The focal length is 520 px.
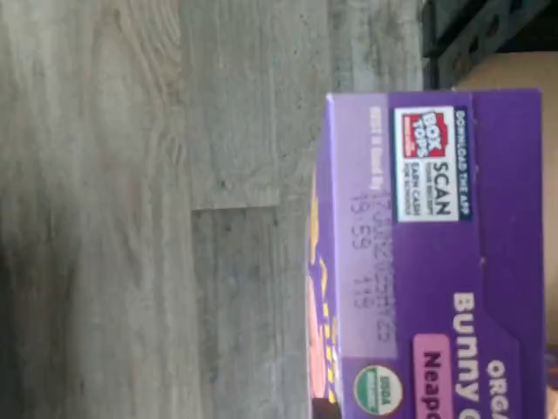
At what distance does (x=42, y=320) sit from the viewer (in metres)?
0.499

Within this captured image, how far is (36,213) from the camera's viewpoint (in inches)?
19.74

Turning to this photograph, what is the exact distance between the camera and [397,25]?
504 millimetres

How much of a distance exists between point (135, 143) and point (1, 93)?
136 millimetres

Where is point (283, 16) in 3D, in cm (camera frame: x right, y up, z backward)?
(-0.3, 19.3, -50.3)

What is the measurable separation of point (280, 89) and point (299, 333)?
0.764 ft

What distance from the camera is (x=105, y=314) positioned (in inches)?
19.65

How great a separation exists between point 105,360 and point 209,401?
0.105m

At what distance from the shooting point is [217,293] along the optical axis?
0.499 metres

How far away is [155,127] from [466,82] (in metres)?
0.281

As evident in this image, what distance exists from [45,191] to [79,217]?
4.1cm

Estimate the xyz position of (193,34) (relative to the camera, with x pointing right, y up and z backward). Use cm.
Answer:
(-8.8, 17.5, -50.3)

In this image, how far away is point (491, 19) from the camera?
1.104ft

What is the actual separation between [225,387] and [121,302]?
126mm

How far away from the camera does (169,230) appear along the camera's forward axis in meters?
0.500

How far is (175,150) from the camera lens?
0.502 metres

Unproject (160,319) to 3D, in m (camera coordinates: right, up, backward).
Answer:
(-0.119, -0.095, -0.499)

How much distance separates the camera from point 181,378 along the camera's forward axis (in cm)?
49.8
